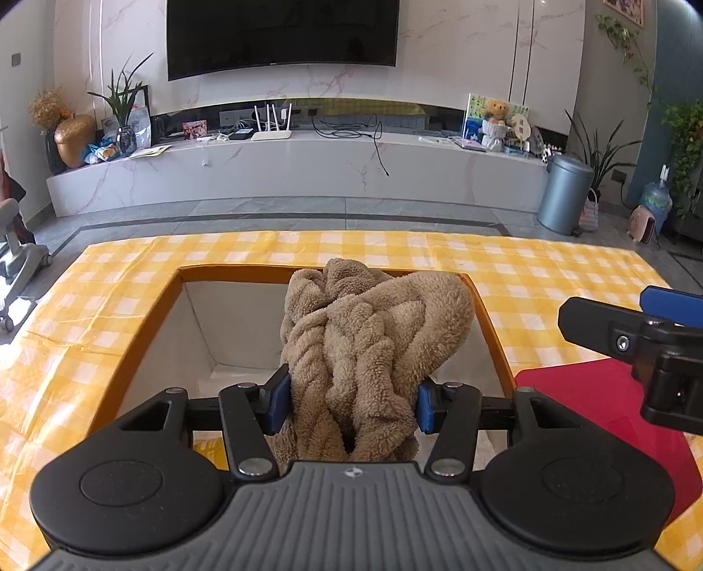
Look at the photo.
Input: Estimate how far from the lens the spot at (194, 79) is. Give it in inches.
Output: 49.2
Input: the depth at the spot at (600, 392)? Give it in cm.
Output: 13.0
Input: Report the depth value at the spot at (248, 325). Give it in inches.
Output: 9.2
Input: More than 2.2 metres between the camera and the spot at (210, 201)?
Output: no
